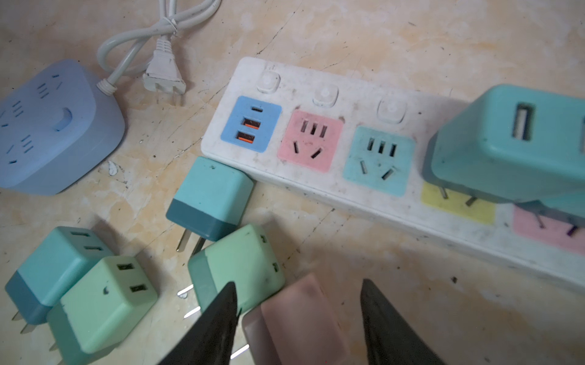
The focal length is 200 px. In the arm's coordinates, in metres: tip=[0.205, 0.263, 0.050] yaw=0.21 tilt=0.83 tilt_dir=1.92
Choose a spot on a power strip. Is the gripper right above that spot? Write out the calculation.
Power strip: at (296, 91)
Where the gripper would land: (300, 291)
Offset right in the picture: about 0.000 m
Offset up in the picture: about 0.116 m
Picture right, in the arm's axes = (cos(yaw), sin(yaw)) = (cos(0.21), sin(0.21)) = (0.978, 0.208)
Picture up, in the arm's axes = (-sin(yaw), cos(yaw)) = (-0.208, 0.978)
Move = offset right * picture right + offset up * picture up = 0.000 * (0.978, 0.208) + 0.116 * (-0.208, 0.978) = (-0.024, 0.113) m
Goal = tip + move = (0.205, 0.263) + (-0.024, 0.113) = (0.181, 0.376) m
Length of the move = sqrt((-0.024)^2 + 0.113^2) = 0.116 m
Lined up (within 0.02 m)? 0.116 >= 0.02, so no
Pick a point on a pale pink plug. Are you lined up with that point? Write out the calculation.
Pale pink plug: at (296, 325)
Where the gripper would land: (300, 291)
Offset right in the picture: about -0.002 m
Offset up in the picture: about -0.015 m
Picture right, in the arm's axes = (cos(yaw), sin(yaw)) = (cos(0.21), sin(0.21)) = (0.978, 0.208)
Picture up, in the arm's axes = (-sin(yaw), cos(yaw)) = (-0.208, 0.978)
Move = offset right * picture right + offset up * picture up = -0.002 * (0.978, 0.208) + (-0.015) * (-0.208, 0.978) = (0.001, -0.015) m
Goal = tip + move = (0.205, 0.263) + (0.001, -0.015) = (0.206, 0.248) m
Length of the move = sqrt(0.001^2 + (-0.015)^2) = 0.015 m
Lined up (within 0.02 m)? 0.015 < 0.02, so yes
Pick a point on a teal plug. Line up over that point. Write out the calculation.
Teal plug: at (212, 196)
Where the gripper would land: (300, 291)
Offset right in the picture: about -0.056 m
Offset up in the picture: about 0.050 m
Picture right, in the arm's axes = (cos(yaw), sin(yaw)) = (cos(0.21), sin(0.21)) = (0.978, 0.208)
Picture up, in the arm's axes = (-sin(yaw), cos(yaw)) = (-0.208, 0.978)
Move = offset right * picture right + offset up * picture up = -0.056 * (0.978, 0.208) + 0.050 * (-0.208, 0.978) = (-0.065, 0.037) m
Goal = tip + move = (0.205, 0.263) + (-0.065, 0.037) = (0.140, 0.300) m
Length of the move = sqrt((-0.065)^2 + 0.037^2) = 0.075 m
Lined up to begin with (within 0.02 m)? 0.075 >= 0.02, so no
